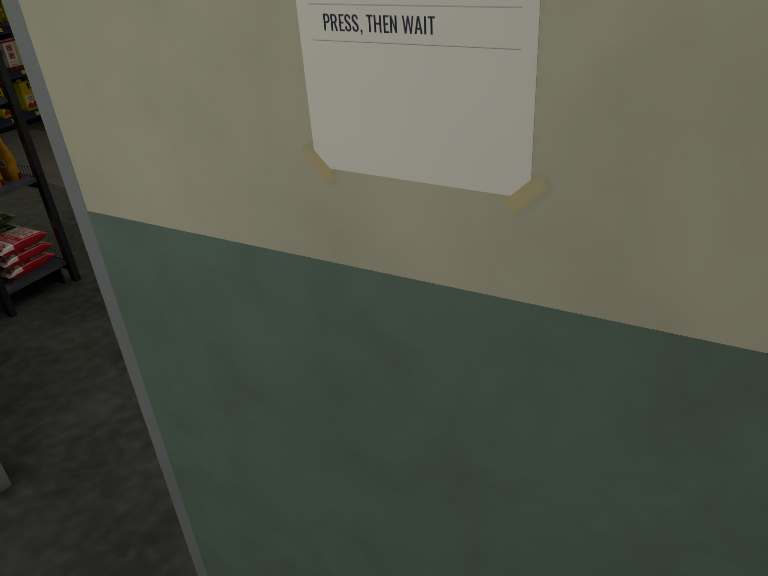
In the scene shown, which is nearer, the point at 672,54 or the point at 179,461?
the point at 672,54

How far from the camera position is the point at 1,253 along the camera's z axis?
317.6 cm

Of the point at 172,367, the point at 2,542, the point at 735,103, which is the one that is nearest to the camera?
the point at 735,103

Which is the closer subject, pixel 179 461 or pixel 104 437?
pixel 179 461

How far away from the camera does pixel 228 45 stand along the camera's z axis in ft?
2.506

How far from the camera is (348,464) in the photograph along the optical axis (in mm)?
1036

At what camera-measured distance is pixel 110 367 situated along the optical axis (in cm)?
278.0

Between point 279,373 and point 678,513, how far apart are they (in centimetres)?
56.9

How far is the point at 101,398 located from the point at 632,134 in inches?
97.46

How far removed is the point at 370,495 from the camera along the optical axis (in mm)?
1046

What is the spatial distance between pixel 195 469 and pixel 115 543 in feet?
2.988

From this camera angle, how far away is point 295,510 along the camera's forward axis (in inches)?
46.57

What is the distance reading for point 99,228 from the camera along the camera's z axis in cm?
107.0

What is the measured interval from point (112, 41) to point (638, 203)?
0.673 metres

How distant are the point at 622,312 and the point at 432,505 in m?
0.456

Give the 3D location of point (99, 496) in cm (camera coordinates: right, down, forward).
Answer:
(-91.9, 67.4, 215.8)

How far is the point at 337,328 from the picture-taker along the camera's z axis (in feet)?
2.950

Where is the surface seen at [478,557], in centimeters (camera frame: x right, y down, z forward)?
(13.9, 39.7, 98.3)

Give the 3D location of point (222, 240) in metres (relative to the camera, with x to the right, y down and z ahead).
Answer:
(-0.225, -0.066, 0.932)

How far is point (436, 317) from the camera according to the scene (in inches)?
31.54

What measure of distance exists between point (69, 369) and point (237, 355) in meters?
2.068

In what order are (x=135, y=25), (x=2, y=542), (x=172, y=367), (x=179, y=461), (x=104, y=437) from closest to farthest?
(x=135, y=25) < (x=172, y=367) < (x=179, y=461) < (x=2, y=542) < (x=104, y=437)

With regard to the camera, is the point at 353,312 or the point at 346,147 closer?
the point at 346,147
